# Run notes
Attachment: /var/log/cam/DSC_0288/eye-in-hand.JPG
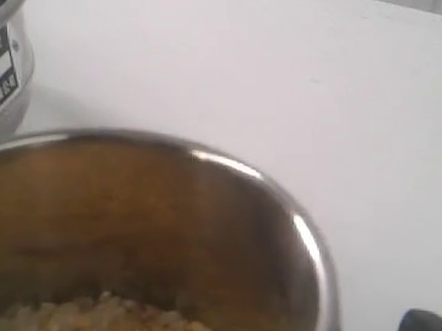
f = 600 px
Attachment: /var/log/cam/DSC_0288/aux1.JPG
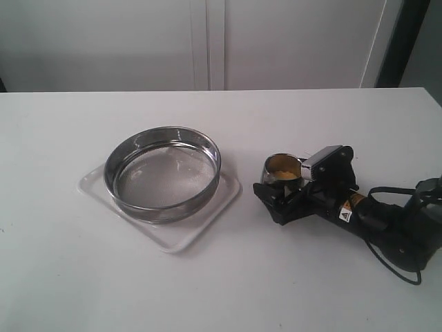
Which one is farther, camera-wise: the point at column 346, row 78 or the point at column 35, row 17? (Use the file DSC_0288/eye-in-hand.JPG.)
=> The point at column 35, row 17.
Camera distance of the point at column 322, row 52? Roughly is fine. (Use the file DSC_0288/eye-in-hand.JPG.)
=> ~0.36 metres.
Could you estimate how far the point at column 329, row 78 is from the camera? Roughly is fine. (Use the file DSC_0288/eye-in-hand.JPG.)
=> ~0.33 metres.
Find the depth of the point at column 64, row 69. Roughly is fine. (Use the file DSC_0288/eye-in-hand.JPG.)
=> ~0.32 metres.
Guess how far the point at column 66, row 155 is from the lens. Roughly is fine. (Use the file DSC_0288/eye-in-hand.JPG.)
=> ~0.11 metres.
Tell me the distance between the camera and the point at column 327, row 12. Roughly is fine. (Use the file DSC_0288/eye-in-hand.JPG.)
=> ~0.41 metres.
